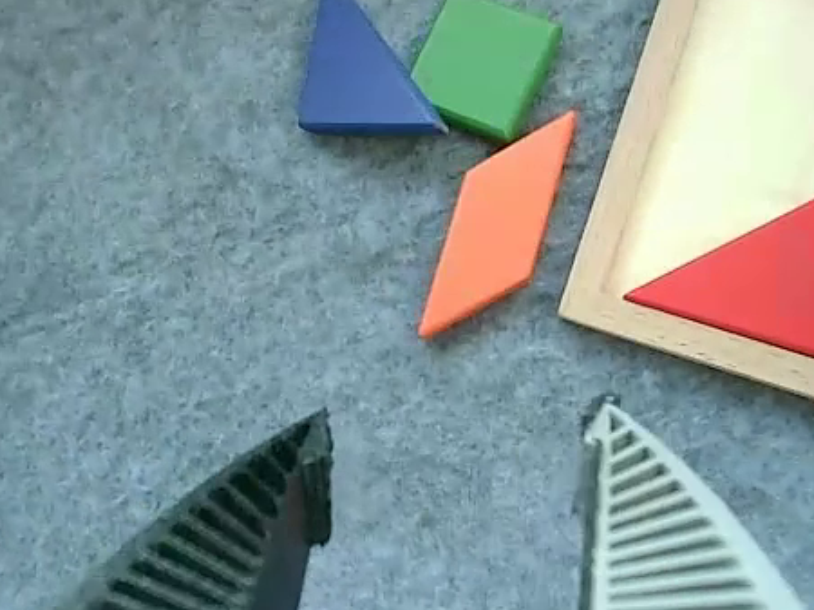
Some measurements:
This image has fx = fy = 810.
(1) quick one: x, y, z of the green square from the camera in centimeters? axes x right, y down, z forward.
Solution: [3.2, -7.3, 23.0]
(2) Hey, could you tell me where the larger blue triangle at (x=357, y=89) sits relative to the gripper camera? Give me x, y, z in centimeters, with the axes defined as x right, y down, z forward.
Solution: [-0.5, -6.5, 23.3]
